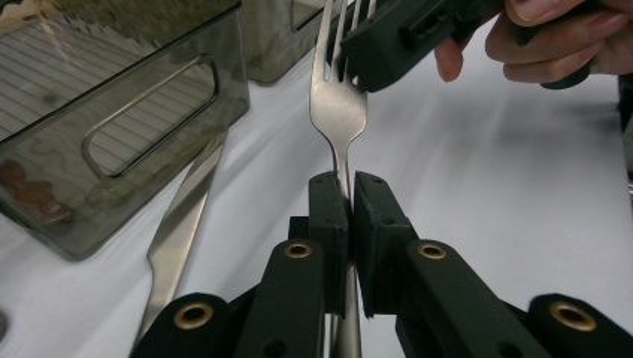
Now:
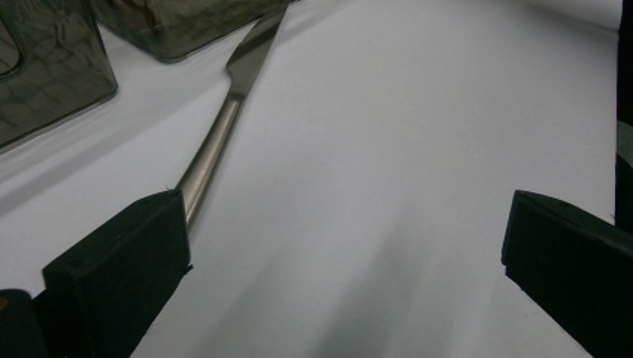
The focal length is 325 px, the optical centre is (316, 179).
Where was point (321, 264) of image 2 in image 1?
out of view
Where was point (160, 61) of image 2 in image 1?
[68, 260]
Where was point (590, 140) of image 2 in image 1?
[607, 269]
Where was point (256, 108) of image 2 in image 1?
hidden
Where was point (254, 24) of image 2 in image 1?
[187, 171]
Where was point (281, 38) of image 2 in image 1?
[219, 183]
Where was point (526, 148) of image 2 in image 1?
[527, 302]
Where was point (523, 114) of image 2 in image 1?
[519, 241]
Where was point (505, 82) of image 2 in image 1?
[493, 192]
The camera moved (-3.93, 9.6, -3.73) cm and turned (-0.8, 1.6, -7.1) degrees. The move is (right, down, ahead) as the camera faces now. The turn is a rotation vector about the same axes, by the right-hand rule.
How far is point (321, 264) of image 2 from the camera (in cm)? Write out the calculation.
In image 1: out of view, so can't triangulate
Depth ≈ 14.0 cm
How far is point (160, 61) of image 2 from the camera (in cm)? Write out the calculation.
In image 1: (68, 260)
Lens distortion: small
Without the rotation = (68, 260) rotated by (0.8, -1.6, 7.1) degrees = (46, 225)
Parallax in y = 225 − 61 = 164 px
Pixels from centre = 225 − 179 = 46 px
Depth = (focal length × move down − pixels from centre × move ahead) / parallax = (325 × 9.6 − 46 × (-3.73)) / 164 = (3120 − (-171.58)) / 164 = 3291.58 / 164 = 20.1 cm
